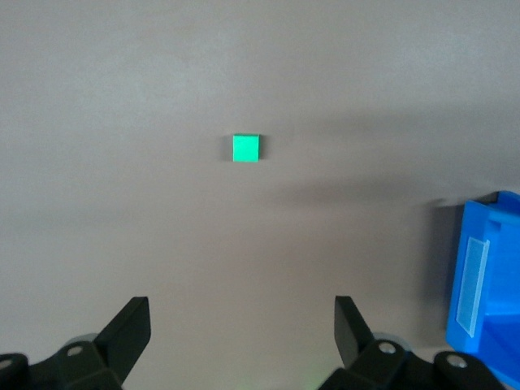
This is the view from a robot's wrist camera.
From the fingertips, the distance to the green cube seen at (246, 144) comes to 30.5 cm.
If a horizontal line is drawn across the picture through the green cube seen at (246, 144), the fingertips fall below it.
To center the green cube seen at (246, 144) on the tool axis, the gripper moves 1.2 cm left and 11.3 cm up.
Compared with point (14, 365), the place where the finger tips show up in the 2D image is higher.
